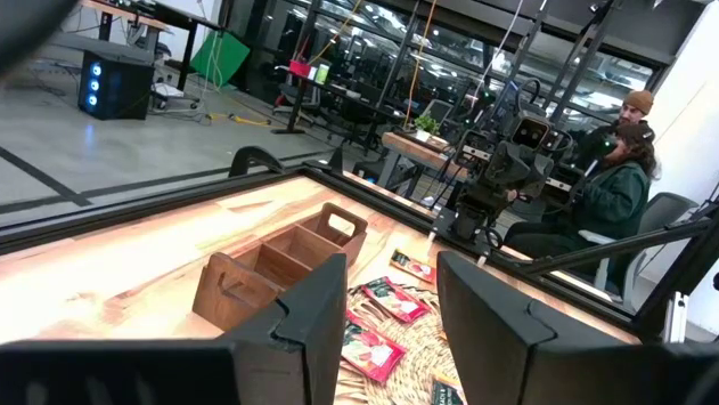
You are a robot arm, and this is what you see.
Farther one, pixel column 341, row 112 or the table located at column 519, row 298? pixel column 341, row 112
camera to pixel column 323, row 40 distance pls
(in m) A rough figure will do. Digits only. 4.14
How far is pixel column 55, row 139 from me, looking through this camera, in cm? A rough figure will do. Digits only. 250
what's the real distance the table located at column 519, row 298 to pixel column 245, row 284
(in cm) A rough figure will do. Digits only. 28
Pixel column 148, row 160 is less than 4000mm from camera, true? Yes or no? yes
